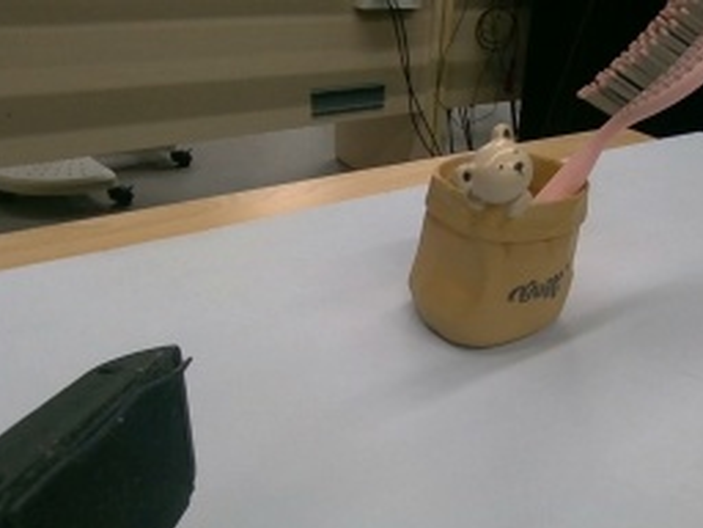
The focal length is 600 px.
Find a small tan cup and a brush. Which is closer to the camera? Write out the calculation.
Small tan cup: pixel (492, 270), depth ≈ 27.6 cm
Brush: pixel (690, 39), depth ≈ 24.1 cm
Comparison: 24.1 < 27.6
Closer to the camera: brush
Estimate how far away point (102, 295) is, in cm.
32.2
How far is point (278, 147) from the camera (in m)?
2.321
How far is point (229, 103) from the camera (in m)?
1.396
